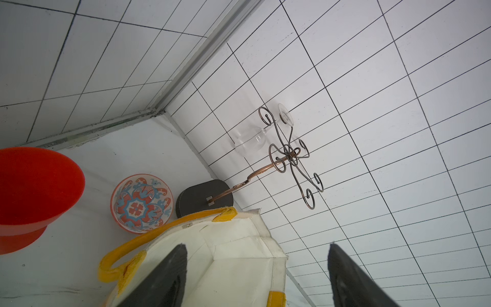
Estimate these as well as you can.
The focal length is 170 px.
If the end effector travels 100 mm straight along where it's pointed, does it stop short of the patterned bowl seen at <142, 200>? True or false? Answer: true
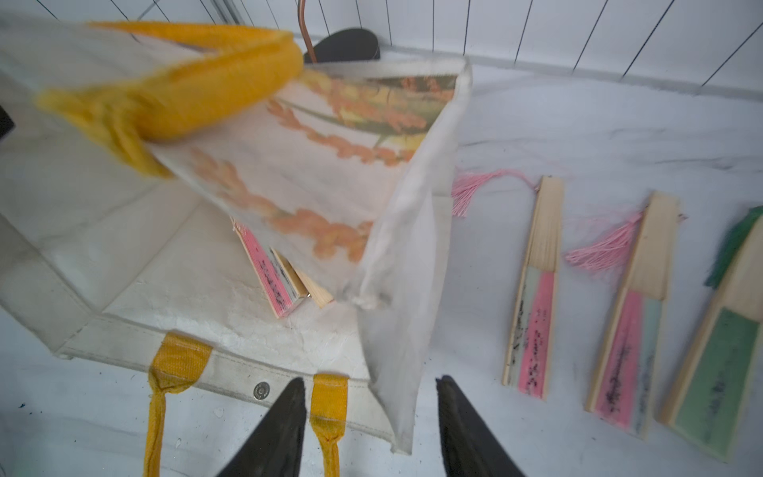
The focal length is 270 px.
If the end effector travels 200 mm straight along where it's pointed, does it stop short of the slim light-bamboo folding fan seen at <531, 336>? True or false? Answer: false
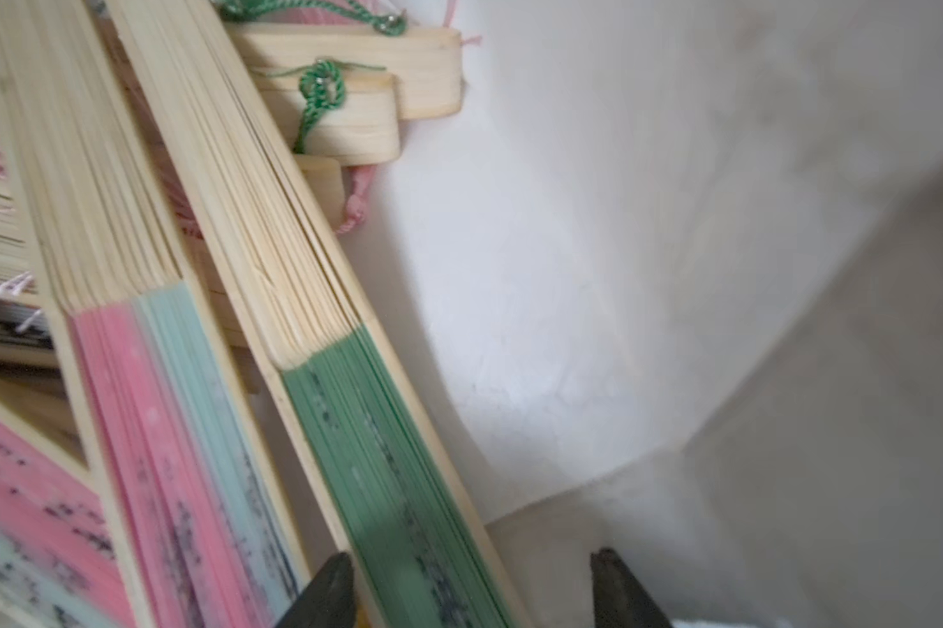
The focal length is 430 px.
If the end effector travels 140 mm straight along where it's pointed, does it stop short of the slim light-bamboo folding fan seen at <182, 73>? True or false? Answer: false
